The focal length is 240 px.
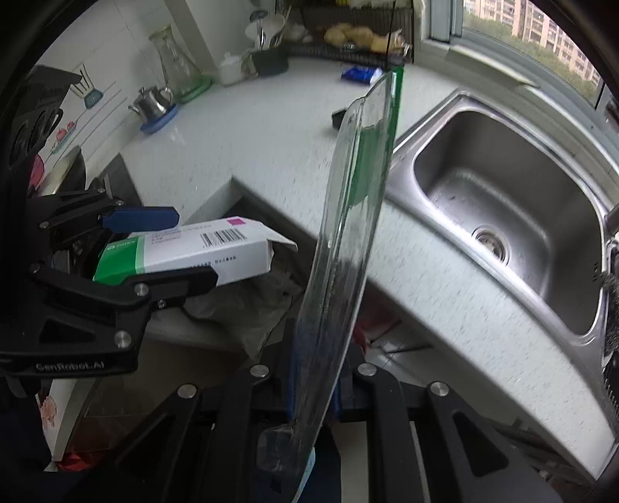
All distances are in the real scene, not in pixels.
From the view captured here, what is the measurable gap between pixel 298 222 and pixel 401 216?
11.3cm

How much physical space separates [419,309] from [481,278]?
0.08 meters

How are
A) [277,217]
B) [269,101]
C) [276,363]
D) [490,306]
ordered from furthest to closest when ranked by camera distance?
[269,101]
[277,217]
[490,306]
[276,363]

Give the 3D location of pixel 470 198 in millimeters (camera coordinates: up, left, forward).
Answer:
(143, -371, 433)

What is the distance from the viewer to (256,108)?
1.228 feet

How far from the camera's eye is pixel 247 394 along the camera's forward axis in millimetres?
62

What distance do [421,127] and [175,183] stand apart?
411 mm

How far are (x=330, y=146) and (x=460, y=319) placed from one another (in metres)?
0.27

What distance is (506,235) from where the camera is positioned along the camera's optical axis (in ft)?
1.27

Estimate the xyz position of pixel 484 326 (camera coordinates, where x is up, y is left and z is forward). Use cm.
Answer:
(-6.6, -16.7, 16.9)

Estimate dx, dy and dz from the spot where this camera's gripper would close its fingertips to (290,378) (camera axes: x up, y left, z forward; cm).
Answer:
(-0.6, 0.9, -5.6)

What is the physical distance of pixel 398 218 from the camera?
8.99 inches

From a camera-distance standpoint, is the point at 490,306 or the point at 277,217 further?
the point at 277,217

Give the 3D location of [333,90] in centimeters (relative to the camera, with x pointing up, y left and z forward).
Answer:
(33.7, -3.9, 36.2)

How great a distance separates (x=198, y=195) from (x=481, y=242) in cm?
54.6

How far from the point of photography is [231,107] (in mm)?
398

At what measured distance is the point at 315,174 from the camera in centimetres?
27.0

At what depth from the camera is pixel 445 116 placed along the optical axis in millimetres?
299

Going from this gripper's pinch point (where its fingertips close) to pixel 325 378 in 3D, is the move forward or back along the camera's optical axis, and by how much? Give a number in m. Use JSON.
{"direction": "back", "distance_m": 0.061}

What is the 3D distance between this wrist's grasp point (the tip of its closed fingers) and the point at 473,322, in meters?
0.16

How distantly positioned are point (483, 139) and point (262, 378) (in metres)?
0.59

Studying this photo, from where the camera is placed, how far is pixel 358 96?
0.34 m

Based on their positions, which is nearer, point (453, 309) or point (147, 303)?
point (147, 303)

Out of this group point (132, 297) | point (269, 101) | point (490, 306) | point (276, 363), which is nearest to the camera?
point (132, 297)

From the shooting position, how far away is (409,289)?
19.8 cm

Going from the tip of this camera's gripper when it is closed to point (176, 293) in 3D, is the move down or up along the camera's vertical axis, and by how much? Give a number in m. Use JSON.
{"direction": "up", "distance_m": 0.022}

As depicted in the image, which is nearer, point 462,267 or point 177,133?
point 462,267
